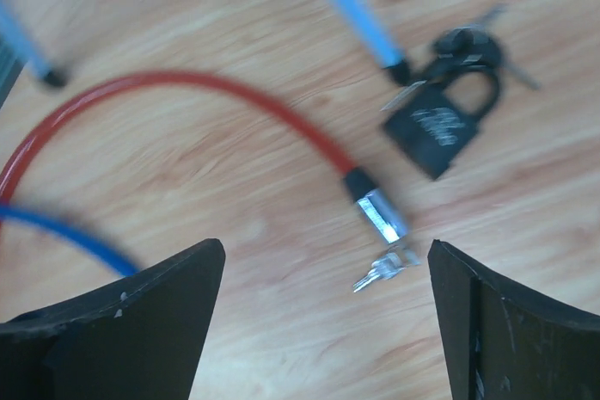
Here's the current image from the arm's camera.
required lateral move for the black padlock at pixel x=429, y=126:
right
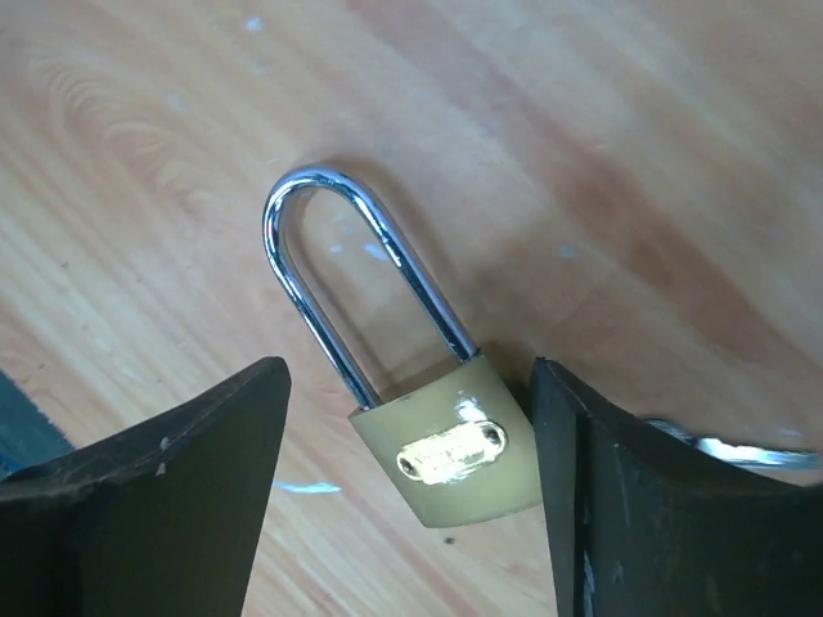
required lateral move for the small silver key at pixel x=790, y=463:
right
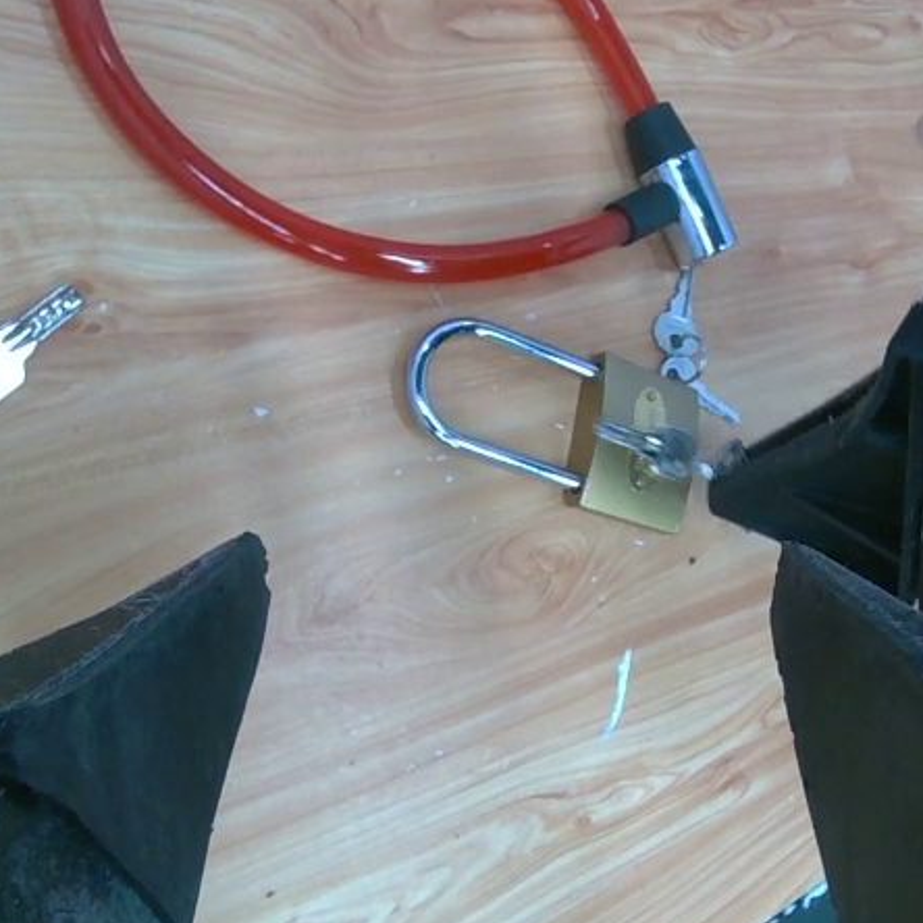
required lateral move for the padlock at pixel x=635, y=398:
right
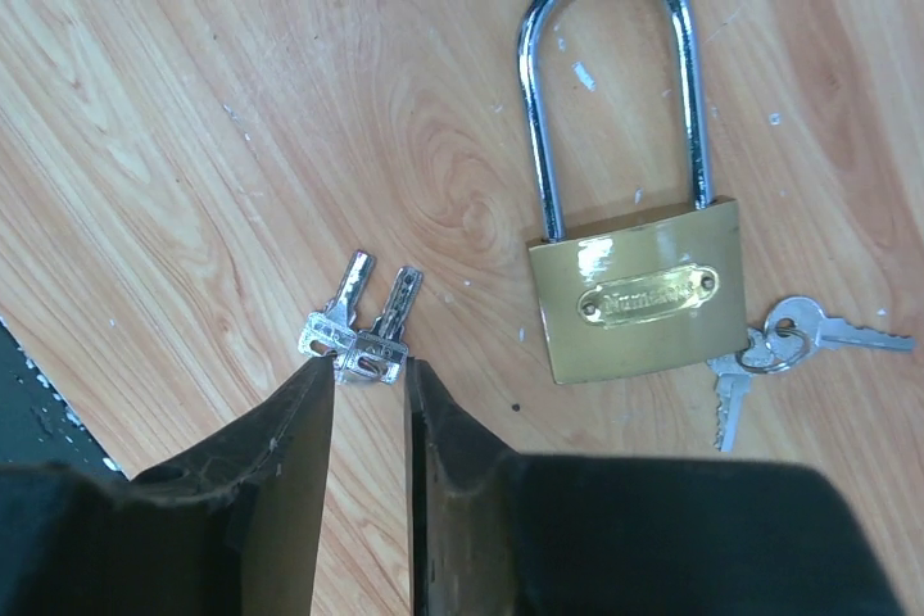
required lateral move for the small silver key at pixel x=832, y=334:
right
